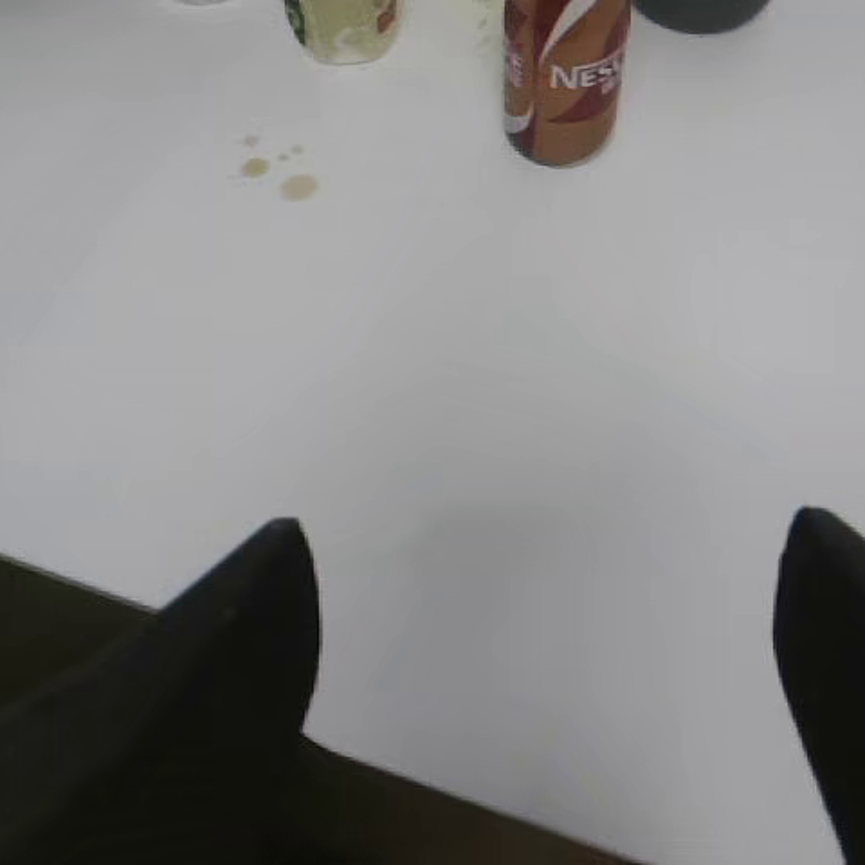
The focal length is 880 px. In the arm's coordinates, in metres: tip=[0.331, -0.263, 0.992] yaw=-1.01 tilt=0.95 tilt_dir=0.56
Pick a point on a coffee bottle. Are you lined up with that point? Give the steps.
Coffee bottle: at (564, 44)
Spot straight below the gripper: (541, 781)
Error right in the image ≈ 0.010 m
Error up in the image ≈ 0.279 m
Image right, in the arm's axes = (cos(yaw), sin(yaw)) = (cos(-1.01), sin(-1.01)) = (0.532, -0.847)
Image up, in the arm's axes = (-sin(yaw), cos(yaw)) = (0.847, 0.532)
Move = error right × image right + error up × image up = 0.010 × (0.532, -0.847) + 0.279 × (0.847, 0.532) = (0.242, 0.140) m
New position = tip + move = (0.331, -0.263) + (0.242, 0.140) = (0.573, -0.123) m
Length of the move = √(0.242² + 0.140²) = 0.280 m
Lined up (within 0.02 m)? 0.280 ≥ 0.02, so no
